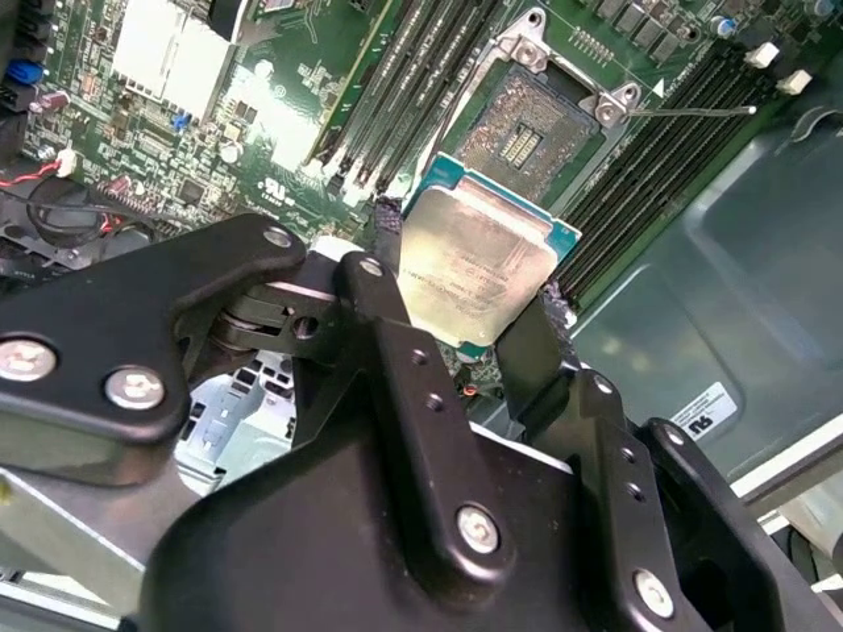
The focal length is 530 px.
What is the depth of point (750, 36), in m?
0.213
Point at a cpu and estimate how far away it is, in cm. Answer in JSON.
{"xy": [481, 257], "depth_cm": 14.2}
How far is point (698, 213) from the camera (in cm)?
26.2
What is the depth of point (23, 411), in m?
0.053
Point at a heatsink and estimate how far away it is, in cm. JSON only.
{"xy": [163, 52], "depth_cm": 23.2}
